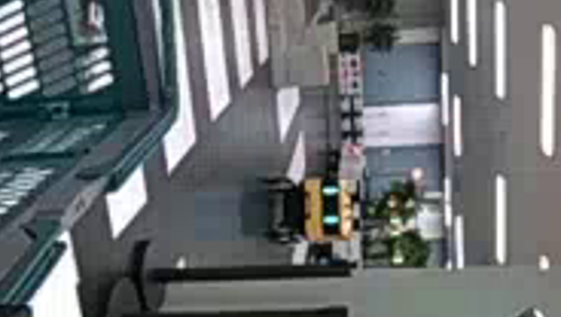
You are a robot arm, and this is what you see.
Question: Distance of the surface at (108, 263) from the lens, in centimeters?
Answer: 253.4

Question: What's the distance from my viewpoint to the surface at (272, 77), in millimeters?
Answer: 6557

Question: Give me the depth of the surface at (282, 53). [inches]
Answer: 263.3

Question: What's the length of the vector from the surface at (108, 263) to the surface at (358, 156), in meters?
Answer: 8.646

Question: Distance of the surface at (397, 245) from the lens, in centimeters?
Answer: 999.6

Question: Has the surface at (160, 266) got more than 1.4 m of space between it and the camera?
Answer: yes

